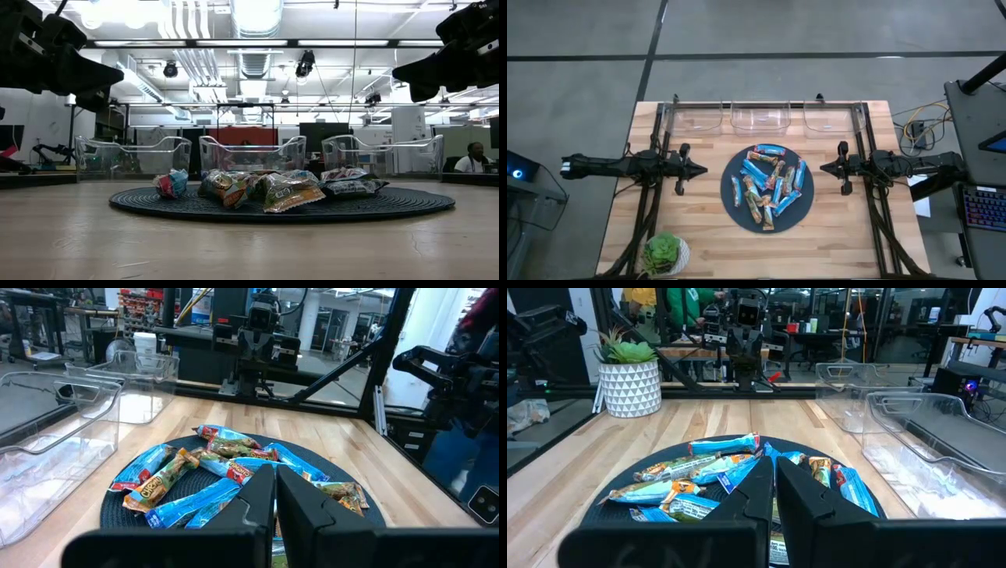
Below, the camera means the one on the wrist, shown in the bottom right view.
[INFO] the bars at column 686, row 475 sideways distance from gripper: 4.3 in to the left
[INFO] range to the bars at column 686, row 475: 14.6 in
